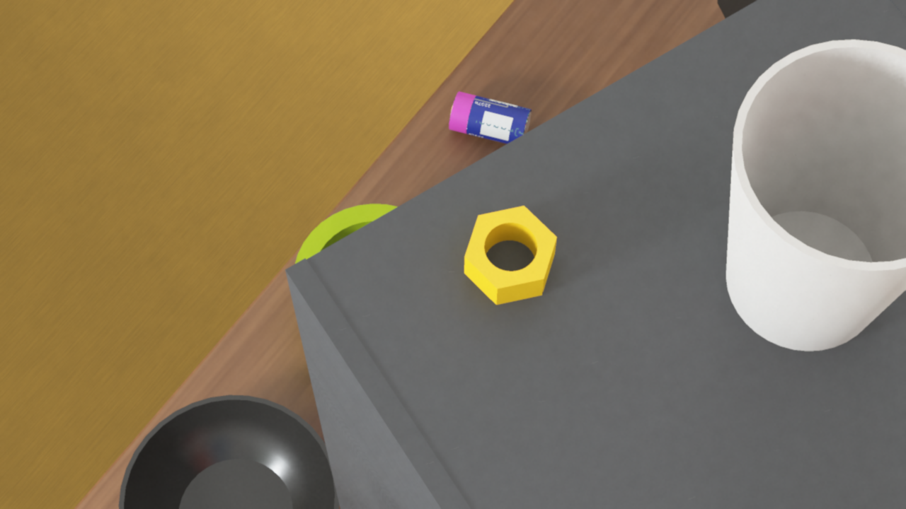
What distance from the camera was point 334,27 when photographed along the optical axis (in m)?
2.15

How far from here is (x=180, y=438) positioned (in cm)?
107.7

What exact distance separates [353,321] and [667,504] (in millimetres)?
141

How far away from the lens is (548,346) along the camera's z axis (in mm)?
692

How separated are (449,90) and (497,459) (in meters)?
0.56

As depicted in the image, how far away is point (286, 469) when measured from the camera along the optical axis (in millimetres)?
1083

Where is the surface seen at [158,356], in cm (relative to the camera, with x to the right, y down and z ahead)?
(-33.0, 11.5, 198.3)

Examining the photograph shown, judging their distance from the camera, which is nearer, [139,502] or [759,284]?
[759,284]

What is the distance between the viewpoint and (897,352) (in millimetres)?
690

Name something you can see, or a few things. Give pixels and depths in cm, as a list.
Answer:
- battery (488, 118): 116.0 cm
- cup (821, 194): 69.8 cm

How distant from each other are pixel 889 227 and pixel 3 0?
1678mm

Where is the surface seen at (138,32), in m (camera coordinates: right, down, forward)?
(-0.382, -0.269, 2.149)

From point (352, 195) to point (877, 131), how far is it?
0.56 m

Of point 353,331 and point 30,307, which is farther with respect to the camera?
point 30,307

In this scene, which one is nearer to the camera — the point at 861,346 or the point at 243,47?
the point at 861,346

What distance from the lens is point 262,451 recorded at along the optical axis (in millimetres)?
1087

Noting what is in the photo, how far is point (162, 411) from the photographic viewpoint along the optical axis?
110.6 centimetres

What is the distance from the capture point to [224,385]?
1113 mm
